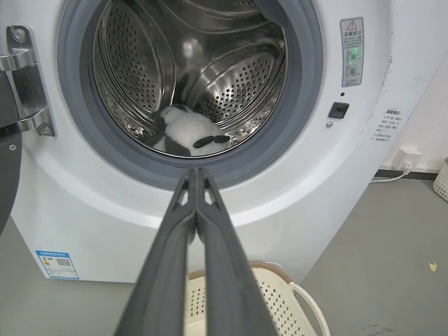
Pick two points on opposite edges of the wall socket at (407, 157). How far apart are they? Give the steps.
Physical size ≈ 10.3 cm
Edge pixels: (400, 169), (413, 148)
Size in the image = sqrt((413 - 400)^2 + (169 - 148)^2) = 25 px
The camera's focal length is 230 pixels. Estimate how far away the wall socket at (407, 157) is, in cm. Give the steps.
Depth = focal length * physical size / size in the image = 230 * 10.3 / 25 = 94.8 cm
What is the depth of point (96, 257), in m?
0.474
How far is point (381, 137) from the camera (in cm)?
31.5
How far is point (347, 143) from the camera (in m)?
0.330
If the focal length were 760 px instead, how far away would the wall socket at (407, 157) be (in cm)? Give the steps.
Depth = focal length * physical size / size in the image = 760 * 10.3 / 25 = 313.1 cm
